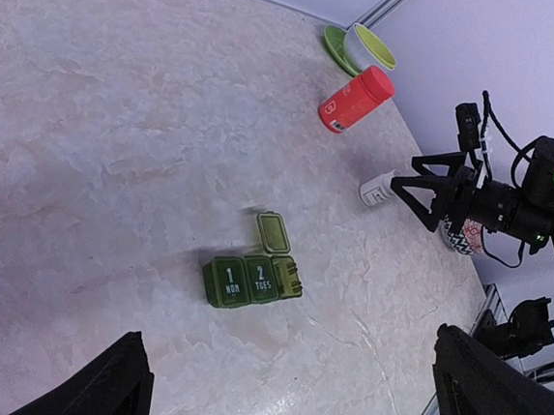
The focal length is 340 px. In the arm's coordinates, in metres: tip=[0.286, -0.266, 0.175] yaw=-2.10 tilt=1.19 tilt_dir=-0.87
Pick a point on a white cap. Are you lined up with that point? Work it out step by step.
White cap: pixel (375, 190)
Spot straight below the gripper: (140, 365)
Gap right in the image ≈ 0.262 m
Gap up in the image ≈ 0.235 m
Image right, in the arm's axes = (cos(yaw), sin(yaw)) = (cos(-2.10), sin(-2.10)) = (-0.505, -0.863)
Image up, in the arm's axes = (-sin(yaw), cos(yaw)) = (0.863, -0.505)
Move = gap right × image right + gap up × image up = 0.262 × (-0.505, -0.863) + 0.235 × (0.863, -0.505) = (0.070, -0.345) m
New position = tip + move = (0.286, -0.266) + (0.070, -0.345) = (0.356, -0.611) m
Length of the move = √(0.070² + (-0.345)²) = 0.352 m
Lined up (within 0.02 m)? 0.352 ≥ 0.02, so no
